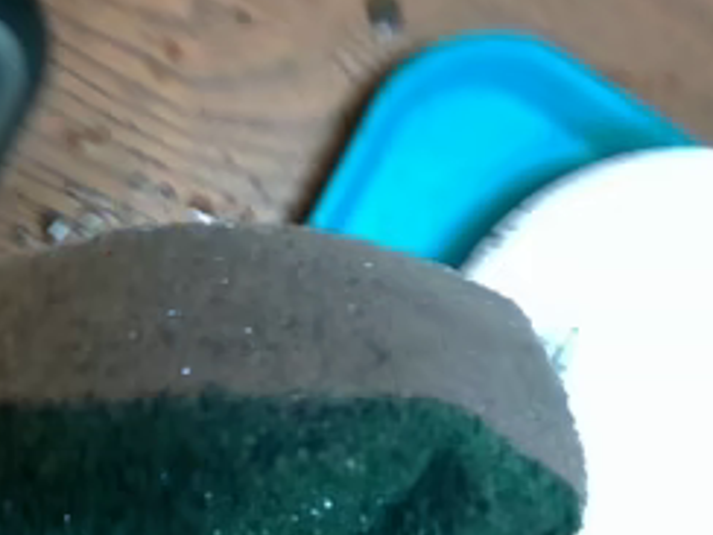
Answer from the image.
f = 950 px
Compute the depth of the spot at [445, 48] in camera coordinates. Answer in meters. Roughly 0.318 meters from the viewpoint.
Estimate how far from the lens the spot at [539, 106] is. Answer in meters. I'd estimate 0.338 meters.
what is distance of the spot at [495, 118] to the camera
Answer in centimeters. About 33.5 centimeters.
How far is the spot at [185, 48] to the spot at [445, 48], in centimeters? Around 8.3 centimeters, point to point.
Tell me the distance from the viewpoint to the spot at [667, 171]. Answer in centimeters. Somewhere near 33.7 centimeters.
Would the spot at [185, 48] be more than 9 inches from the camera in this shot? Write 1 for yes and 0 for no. 1
